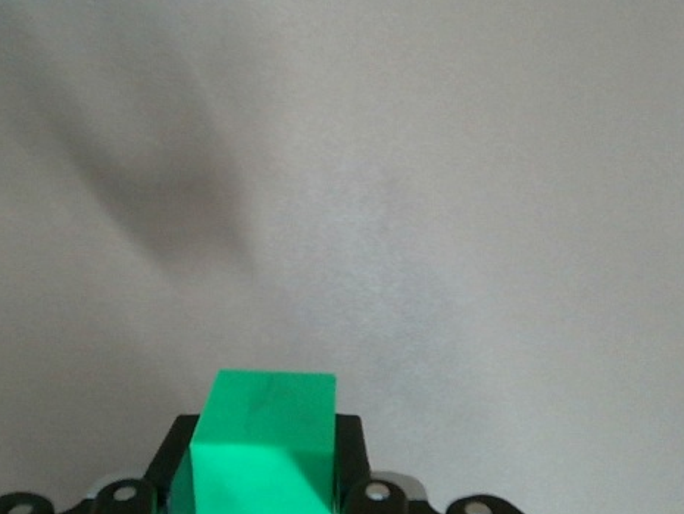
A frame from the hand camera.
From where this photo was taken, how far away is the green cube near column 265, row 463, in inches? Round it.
5 in.
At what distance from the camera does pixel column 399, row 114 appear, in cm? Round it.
23 cm.
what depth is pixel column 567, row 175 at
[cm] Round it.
25 cm.
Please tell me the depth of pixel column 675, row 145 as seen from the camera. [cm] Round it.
25 cm.
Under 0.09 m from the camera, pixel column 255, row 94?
No.
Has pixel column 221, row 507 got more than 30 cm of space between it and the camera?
No.
